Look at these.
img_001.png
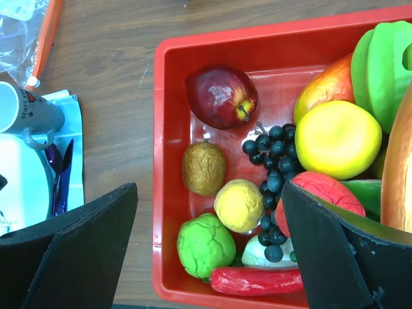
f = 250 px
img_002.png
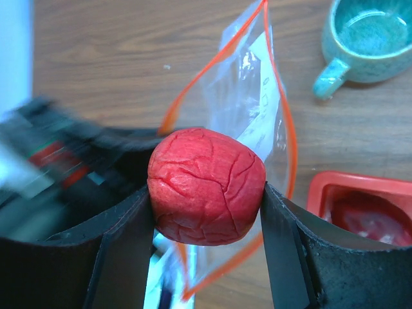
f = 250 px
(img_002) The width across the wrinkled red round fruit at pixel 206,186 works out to 2.3 inches.
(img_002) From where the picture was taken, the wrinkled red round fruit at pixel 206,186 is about 4.8 inches away.
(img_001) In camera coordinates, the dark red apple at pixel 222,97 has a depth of 10.6 inches.
